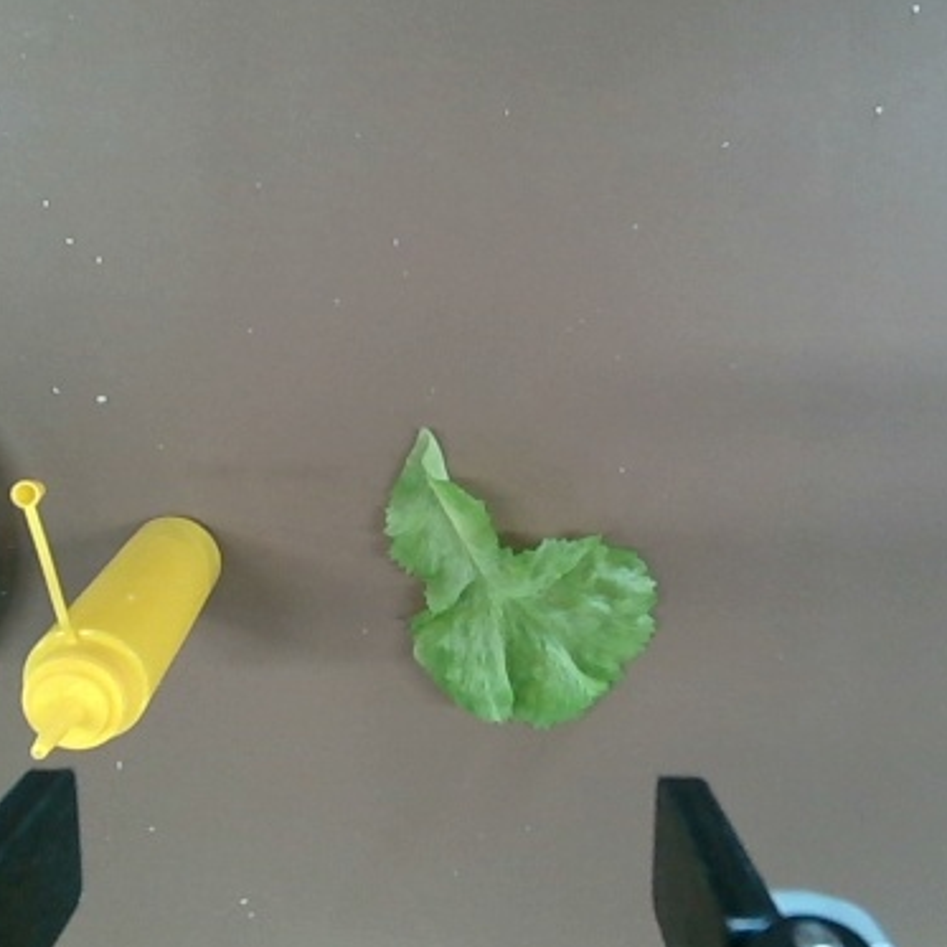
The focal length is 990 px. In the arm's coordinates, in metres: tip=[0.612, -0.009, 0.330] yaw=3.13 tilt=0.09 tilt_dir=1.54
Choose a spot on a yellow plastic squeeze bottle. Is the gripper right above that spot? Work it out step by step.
Yellow plastic squeeze bottle: at (92, 676)
Going straight down, the gripper lands at: (412, 423)
Offset right in the picture ≈ -0.114 m
Offset up in the picture ≈ -0.063 m
Picture right, in the arm's axes = (cos(yaw), sin(yaw)) = (cos(3.13), sin(3.13)) = (-1.000, 0.012)
Picture up, in the arm's axes = (-sin(yaw), cos(yaw)) = (-0.012, -1.000)
Move = offset right × picture right + offset up × picture up = -0.114 × (-1.000, 0.012) + (-0.063) × (-0.012, -1.000) = (0.115, 0.062) m
Target = tip + move = (0.612, -0.009) + (0.115, 0.062) = (0.727, 0.053) m
Distance to move = √(0.115² + 0.062²) = 0.131 m
Lined up (within 0.02 m)? 0.131 ≥ 0.02, so no
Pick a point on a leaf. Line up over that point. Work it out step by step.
Leaf: at (526, 633)
Going straight down, the gripper lands at: (412, 423)
Offset right in the picture ≈ 0.056 m
Offset up in the picture ≈ -0.109 m
Picture right, in the arm's axes = (cos(yaw), sin(yaw)) = (cos(3.13), sin(3.13)) = (-1.000, 0.012)
Picture up, in the arm's axes = (-sin(yaw), cos(yaw)) = (-0.012, -1.000)
Move = offset right × picture right + offset up × picture up = 0.056 × (-1.000, 0.012) + (-0.109) × (-0.012, -1.000) = (-0.055, 0.110) m
Target = tip + move = (0.612, -0.009) + (-0.055, 0.110) = (0.557, 0.101) m
Distance to move = √((-0.055)² + 0.110²) = 0.123 m
Lined up before moving (within 0.02 m)? 0.123 ≥ 0.02, so no
